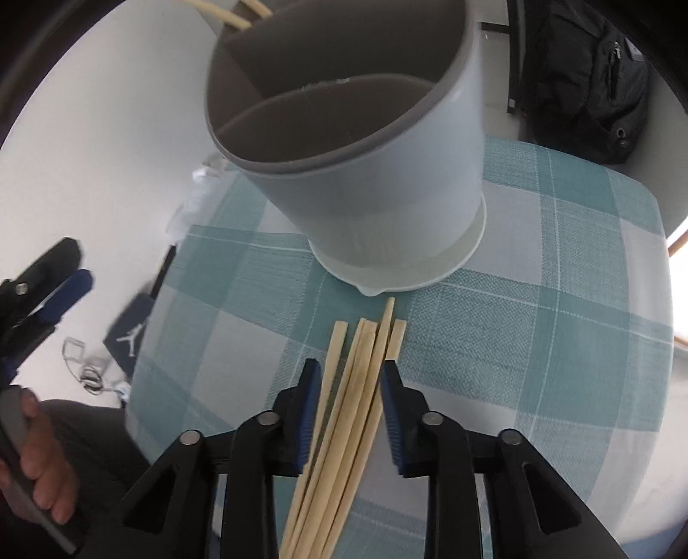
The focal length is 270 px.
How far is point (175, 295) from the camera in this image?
21.6 cm

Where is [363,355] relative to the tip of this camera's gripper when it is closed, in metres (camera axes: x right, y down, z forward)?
(0.005, -0.006, 0.011)

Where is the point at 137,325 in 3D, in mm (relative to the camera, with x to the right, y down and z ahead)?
(-707, 88, 662)

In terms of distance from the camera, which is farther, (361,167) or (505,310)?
(505,310)

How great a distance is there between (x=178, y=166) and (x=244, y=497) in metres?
1.112

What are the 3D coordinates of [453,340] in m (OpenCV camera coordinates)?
(0.054, 0.022, 0.133)

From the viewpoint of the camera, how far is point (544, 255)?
129 millimetres

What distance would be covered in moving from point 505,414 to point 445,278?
0.083m

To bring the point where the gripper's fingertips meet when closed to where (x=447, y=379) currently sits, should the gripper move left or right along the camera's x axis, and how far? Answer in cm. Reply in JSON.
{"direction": "right", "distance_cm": 4.9}

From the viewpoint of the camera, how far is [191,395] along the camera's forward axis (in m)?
0.174

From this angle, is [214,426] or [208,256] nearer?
[214,426]

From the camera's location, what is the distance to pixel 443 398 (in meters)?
0.124

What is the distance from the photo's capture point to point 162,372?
0.192 meters

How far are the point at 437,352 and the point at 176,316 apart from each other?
0.221 metres

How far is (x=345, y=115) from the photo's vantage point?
0.069m

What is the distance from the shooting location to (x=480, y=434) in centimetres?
7.2

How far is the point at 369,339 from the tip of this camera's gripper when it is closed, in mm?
21

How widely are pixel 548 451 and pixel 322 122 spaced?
0.181 meters

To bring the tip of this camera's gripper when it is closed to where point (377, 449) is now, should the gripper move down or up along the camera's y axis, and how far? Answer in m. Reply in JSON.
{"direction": "down", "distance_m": 0.044}

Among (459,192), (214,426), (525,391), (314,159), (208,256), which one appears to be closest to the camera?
(314,159)

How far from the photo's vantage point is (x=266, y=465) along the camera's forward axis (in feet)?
0.201

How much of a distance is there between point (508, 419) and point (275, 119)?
0.169m

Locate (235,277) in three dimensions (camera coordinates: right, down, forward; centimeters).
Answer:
(-9.2, -1.6, 19.6)

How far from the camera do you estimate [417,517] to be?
0.104 metres

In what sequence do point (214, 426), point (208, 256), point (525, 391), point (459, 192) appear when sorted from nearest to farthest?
point (459, 192) → point (525, 391) → point (214, 426) → point (208, 256)

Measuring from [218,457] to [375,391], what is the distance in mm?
88

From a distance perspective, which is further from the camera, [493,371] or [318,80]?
[493,371]
